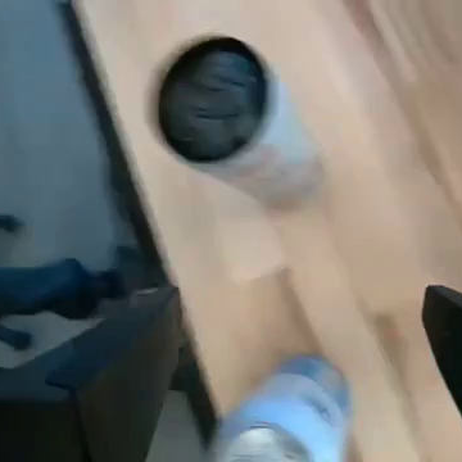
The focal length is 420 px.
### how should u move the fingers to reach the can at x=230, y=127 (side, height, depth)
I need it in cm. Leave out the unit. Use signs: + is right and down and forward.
-2.7, -3.5, 8.0

